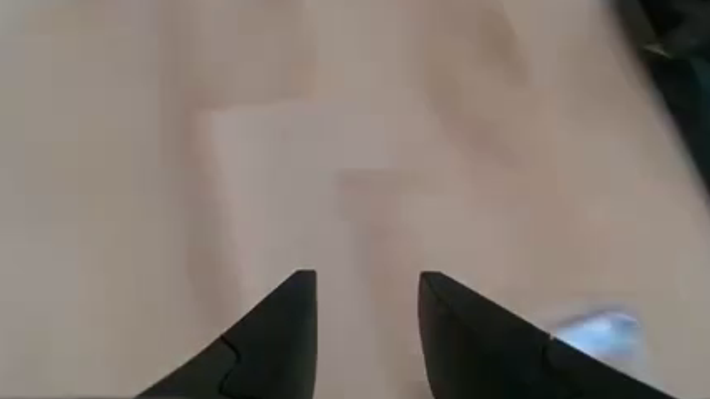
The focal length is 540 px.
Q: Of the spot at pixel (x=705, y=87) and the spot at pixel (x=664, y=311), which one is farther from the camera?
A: The spot at pixel (x=705, y=87).
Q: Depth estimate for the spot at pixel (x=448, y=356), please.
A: About 88 millimetres.
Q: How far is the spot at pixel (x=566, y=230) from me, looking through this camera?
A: About 220 millimetres.
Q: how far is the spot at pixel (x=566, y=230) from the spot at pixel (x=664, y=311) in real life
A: About 48 millimetres.
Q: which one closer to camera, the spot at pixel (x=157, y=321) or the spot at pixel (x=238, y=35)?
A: The spot at pixel (x=157, y=321).
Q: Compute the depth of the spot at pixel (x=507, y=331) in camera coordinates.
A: About 78 millimetres.
